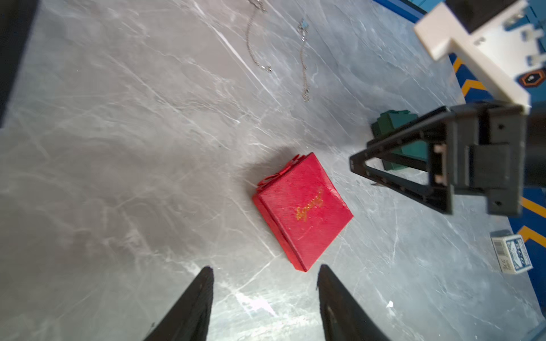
[request] How should I move — left/right, up/down — so the gripper aims at the dark green box at column 390, row 120? In inches, please. A rough figure will do.
[reply] 8 to the right, 0 up
[request] Given the gripper's current pointing direction, how far ahead of the fingertips is the dark green box at column 390, row 120? In inches, please. A rough figure will do. Just the number.
[reply] 10
[request] Quick one: depth of the lid at column 304, row 210? In inches, please. A rough figure will do. Just the number.
[reply] 8
[request] Does the lid at column 304, row 210 lie left or right of the jaws?
[reply] right
